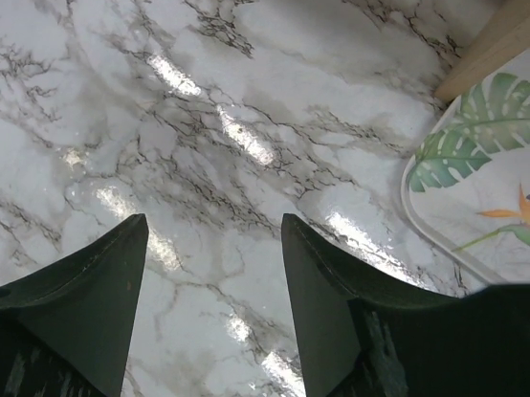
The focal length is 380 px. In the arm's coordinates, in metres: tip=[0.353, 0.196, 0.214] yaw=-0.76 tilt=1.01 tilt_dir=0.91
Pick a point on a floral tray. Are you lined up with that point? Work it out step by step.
Floral tray: at (467, 181)
Going straight down, the gripper lands at: (256, 223)
Offset right in the picture: about 0.180 m
Offset up in the picture: about 0.032 m
Picture right, in the arm's axes = (cos(yaw), sin(yaw)) = (cos(-0.76), sin(-0.76)) = (0.725, -0.689)
Picture up, in the arm's axes = (-sin(yaw), cos(yaw)) = (0.689, 0.725)
Move = offset right * picture right + offset up * picture up = 0.180 * (0.725, -0.689) + 0.032 * (0.689, 0.725) = (0.153, -0.101) m
Goal = tip + move = (0.353, 0.196) + (0.153, -0.101) = (0.506, 0.095) m
Distance to move = sqrt(0.153^2 + (-0.101)^2) = 0.183 m
Lined up (within 0.02 m)? 0.183 >= 0.02, so no
